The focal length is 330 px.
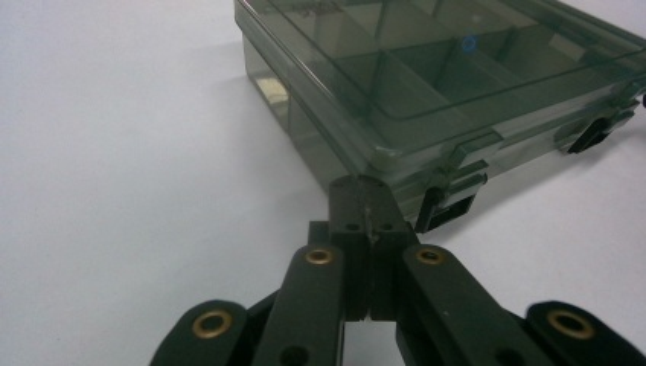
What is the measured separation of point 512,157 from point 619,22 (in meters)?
0.32

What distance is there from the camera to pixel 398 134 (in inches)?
3.62

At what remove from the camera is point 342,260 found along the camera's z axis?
0.225ft

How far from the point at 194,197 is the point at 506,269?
13.3 cm

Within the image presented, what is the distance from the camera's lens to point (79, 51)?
195 millimetres

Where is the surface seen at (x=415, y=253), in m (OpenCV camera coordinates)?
(0.019, 0.015, 0.070)

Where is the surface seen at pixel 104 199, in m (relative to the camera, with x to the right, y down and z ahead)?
(-0.089, 0.006, 0.133)

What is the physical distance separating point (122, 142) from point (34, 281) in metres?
0.07

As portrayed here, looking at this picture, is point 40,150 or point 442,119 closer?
point 442,119

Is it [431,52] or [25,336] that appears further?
[431,52]

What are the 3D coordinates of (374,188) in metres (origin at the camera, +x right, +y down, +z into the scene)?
(0.014, 0.001, 0.090)

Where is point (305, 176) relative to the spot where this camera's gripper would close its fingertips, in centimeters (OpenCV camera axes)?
(-1.8, -1.1, 4.0)

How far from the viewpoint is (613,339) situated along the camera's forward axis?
51mm

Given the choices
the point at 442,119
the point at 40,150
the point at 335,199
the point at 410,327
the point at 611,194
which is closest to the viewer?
the point at 410,327

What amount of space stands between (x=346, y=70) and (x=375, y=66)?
18 millimetres

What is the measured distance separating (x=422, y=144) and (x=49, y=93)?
7.40 inches

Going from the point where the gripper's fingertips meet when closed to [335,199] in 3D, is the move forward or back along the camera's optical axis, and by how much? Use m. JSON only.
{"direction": "back", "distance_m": 0.026}

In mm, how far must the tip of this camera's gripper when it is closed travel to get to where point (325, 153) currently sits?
22

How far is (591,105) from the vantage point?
0.15 metres

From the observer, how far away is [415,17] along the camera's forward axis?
0.669 ft

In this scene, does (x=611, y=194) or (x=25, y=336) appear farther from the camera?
(x=611, y=194)

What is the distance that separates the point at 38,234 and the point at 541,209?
0.21 m

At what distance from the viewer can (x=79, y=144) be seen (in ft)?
0.49

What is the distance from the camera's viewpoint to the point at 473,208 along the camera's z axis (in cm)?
15.3

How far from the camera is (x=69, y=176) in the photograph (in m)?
0.14

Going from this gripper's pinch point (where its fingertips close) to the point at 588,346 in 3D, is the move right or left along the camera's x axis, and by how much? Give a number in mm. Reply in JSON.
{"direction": "right", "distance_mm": 31}

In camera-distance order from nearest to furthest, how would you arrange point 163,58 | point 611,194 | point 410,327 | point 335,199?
point 410,327, point 335,199, point 611,194, point 163,58
